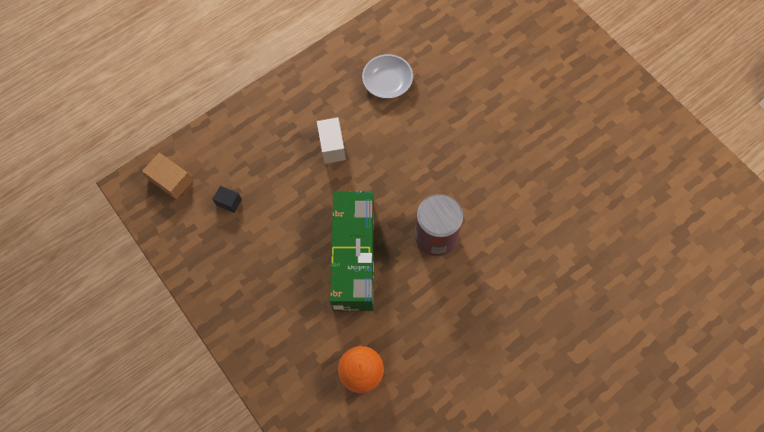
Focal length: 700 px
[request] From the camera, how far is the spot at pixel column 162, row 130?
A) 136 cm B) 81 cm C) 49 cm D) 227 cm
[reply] D
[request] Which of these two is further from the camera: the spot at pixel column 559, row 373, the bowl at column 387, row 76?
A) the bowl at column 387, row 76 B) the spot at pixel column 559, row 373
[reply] A
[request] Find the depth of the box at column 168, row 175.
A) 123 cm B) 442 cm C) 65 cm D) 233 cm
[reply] A
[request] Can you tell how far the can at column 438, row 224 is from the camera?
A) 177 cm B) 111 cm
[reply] B
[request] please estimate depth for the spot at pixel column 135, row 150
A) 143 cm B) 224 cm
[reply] B
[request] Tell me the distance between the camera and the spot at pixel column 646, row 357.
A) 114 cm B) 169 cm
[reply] A
